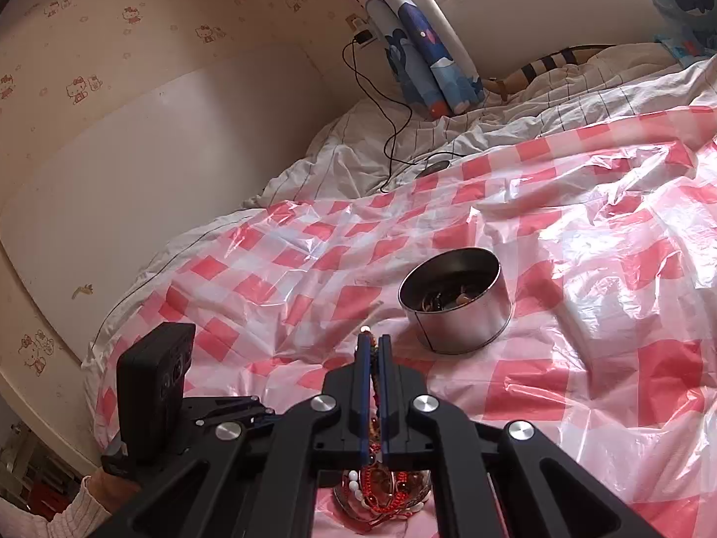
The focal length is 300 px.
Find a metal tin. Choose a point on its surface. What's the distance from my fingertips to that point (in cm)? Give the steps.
Where the fingertips would meet: pixel (376, 354), depth ≈ 12.9 cm
Metal tin: pixel (453, 321), depth ≈ 23.9 cm
Forward = object depth − fingertip depth = 23.9 − 12.9 = 11.0 cm
Right of the fingertips ≈ 6.3 cm
Down from the fingertips ≈ 0.5 cm
Straight-line distance = √(forward² + right² + down²) = √(11.0² + 6.3² + 0.5²) = 12.7 cm
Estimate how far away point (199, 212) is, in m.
0.768
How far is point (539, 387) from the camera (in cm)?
17.7
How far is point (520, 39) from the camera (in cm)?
68.5
